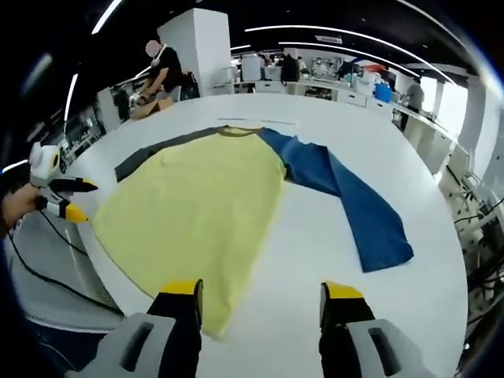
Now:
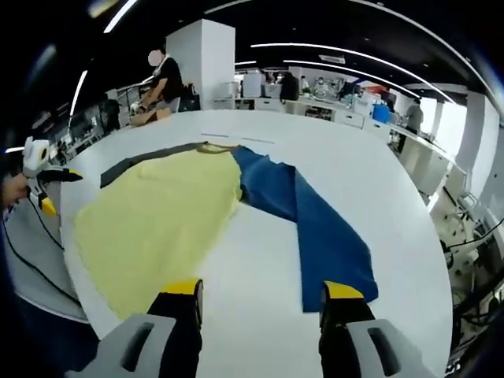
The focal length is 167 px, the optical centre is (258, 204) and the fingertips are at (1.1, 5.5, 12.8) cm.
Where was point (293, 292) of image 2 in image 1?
[353, 259]
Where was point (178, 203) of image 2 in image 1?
[220, 186]
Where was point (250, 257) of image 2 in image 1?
[310, 231]
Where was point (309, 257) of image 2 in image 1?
[358, 227]
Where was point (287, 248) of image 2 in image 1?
[339, 220]
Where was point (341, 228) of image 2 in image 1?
[376, 200]
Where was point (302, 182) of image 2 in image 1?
[335, 160]
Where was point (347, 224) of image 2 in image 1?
[380, 196]
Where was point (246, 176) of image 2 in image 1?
[284, 156]
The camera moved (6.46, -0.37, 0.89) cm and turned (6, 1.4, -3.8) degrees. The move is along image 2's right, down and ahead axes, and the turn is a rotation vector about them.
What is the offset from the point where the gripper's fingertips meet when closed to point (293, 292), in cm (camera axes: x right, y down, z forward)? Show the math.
Same point in image 1: (353, 259)
Lens distortion: too large to triangulate
Depth by eye ≈ 14.6 cm
Right of the camera ≈ 3.4 cm
Down from the camera ≈ 8.7 cm
Offset = (right, down, depth) - fingertips = (3.4, 8.7, 14.6) - (1.1, 5.5, 12.8) = (2.3, 3.2, 1.8) cm
Between the fingers? no
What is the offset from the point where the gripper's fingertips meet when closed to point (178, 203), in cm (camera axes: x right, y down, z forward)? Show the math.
Same point in image 1: (220, 186)
Lens distortion: too large to triangulate
Depth by eye ≈ 24.6 cm
Right of the camera ≈ -12.8 cm
Down from the camera ≈ -0.2 cm
Offset = (right, down, depth) - fingertips = (-12.8, -0.2, 24.6) - (1.1, 5.5, 12.8) = (-13.9, -5.7, 11.8) cm
Between the fingers? no
